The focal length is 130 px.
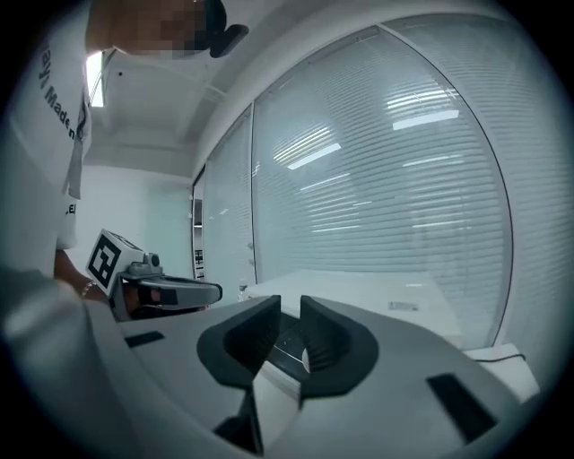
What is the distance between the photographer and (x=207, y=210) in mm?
1396

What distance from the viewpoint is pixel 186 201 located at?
213.3 centimetres

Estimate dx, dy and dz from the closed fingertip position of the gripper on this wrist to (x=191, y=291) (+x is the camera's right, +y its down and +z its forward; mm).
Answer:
(-105, 20, 21)

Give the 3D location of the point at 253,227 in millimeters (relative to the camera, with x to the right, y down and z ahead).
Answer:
(-208, -6, 781)

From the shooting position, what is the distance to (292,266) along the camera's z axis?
58.5cm

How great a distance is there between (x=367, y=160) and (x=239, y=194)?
79.1cm

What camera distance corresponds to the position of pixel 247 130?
35.78 inches

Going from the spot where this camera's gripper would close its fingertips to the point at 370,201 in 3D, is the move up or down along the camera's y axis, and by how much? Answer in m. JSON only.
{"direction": "up", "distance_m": 0.138}

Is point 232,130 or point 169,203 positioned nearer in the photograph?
point 232,130

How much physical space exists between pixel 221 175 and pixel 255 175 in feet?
2.019

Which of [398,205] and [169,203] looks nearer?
[398,205]

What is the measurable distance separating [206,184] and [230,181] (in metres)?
0.753

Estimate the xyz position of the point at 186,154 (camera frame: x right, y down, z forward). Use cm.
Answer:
(-203.8, -146.5, 211.5)

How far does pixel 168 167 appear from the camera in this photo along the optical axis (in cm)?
190.3

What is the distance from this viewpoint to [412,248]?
0.983 feet

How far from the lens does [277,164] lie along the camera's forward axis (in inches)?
26.28

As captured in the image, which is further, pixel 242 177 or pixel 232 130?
pixel 232 130

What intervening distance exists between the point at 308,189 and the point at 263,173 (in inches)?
13.59

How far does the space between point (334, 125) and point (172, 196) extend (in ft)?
9.006

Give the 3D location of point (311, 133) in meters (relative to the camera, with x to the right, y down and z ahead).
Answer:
(0.102, -0.427, 0.530)

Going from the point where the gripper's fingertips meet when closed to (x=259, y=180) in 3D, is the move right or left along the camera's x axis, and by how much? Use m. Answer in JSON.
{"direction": "left", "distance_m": 0.164}

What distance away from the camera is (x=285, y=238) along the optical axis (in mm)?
619

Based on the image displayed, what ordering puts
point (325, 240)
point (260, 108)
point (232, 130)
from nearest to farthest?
point (325, 240)
point (260, 108)
point (232, 130)

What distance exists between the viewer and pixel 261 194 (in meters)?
0.746

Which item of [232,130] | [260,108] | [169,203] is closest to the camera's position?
[260,108]

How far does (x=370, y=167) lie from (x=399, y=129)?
0.167 metres

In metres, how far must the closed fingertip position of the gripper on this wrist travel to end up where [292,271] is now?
0.499
